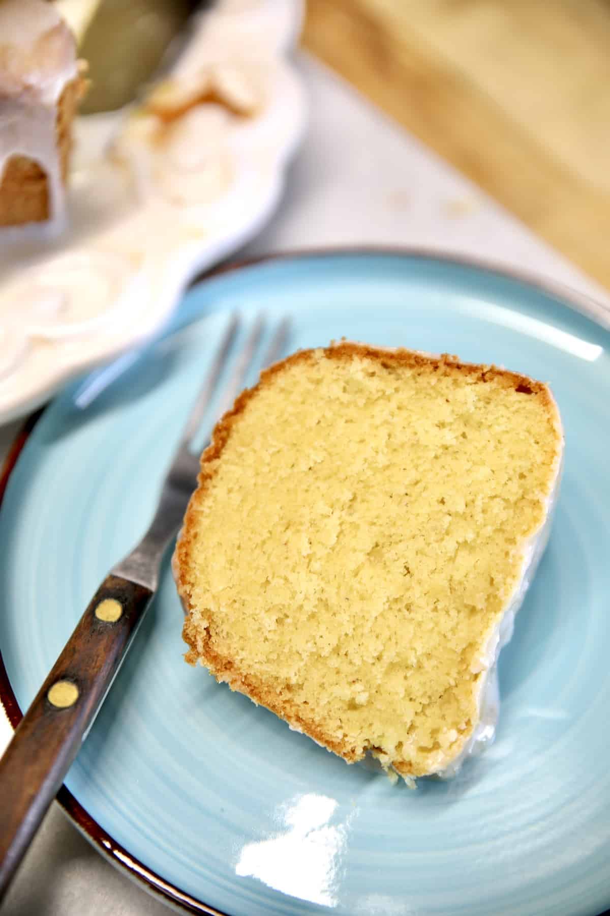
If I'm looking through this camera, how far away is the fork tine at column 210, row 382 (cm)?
31.4 centimetres
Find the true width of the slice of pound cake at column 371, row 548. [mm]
84 millimetres
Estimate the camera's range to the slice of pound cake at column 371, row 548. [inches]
10.2 inches
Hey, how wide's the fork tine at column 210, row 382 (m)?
0.003 metres
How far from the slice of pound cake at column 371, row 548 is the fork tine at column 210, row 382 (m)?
0.077 metres
